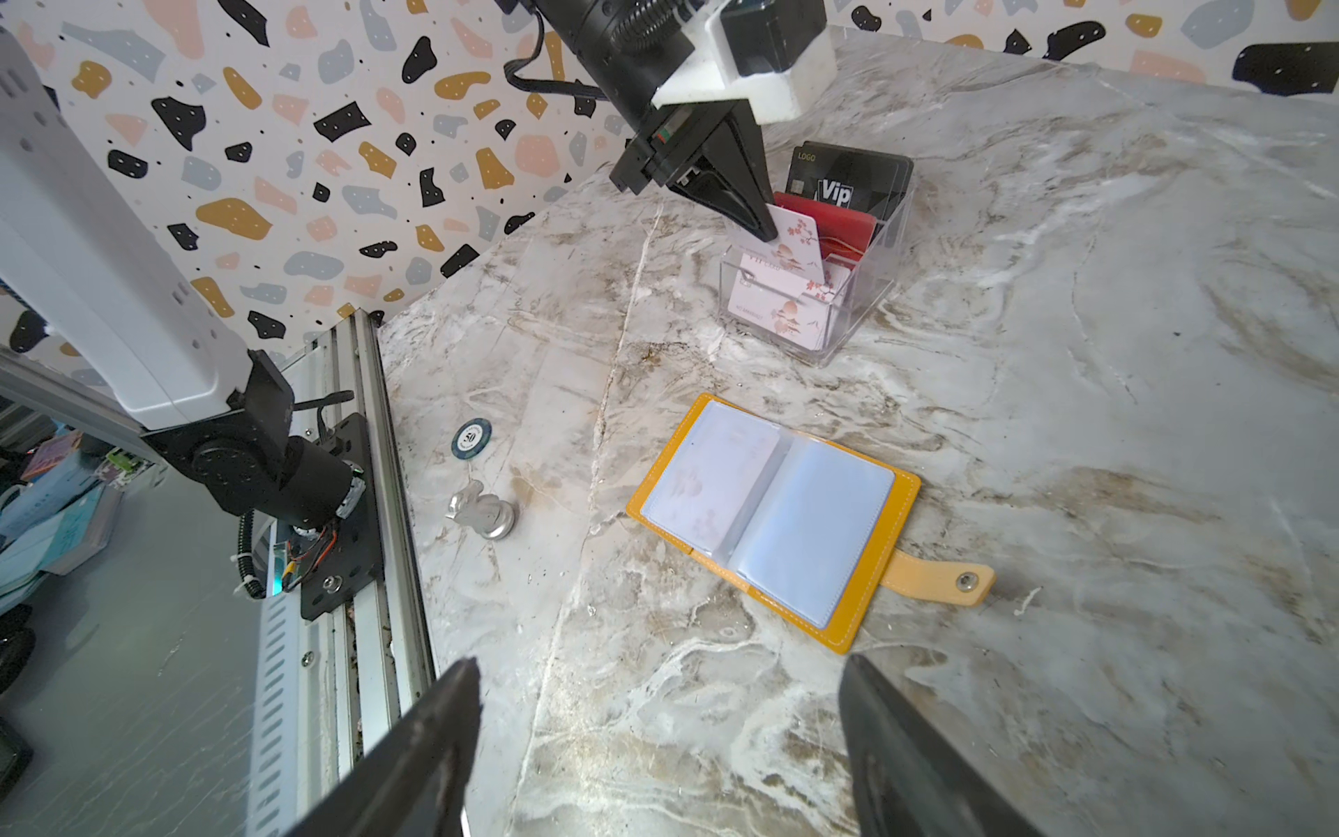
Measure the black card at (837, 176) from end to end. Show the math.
Real span ~ 9.1 cm
Opposite edges: (790, 166), (906, 192)
Span in pixels = sqrt((906 - 790)**2 + (192 - 166)**2) = 119 px
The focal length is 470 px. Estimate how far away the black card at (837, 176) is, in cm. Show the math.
Distance = focal length * real span / span in pixels = 470 * 9.1 / 119 = 35.9 cm
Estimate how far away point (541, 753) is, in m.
0.268
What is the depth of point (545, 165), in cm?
65.6
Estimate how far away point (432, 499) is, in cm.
40.4
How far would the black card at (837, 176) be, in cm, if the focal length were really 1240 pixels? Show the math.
Distance = focal length * real span / span in pixels = 1240 * 9.1 / 119 = 94.8 cm
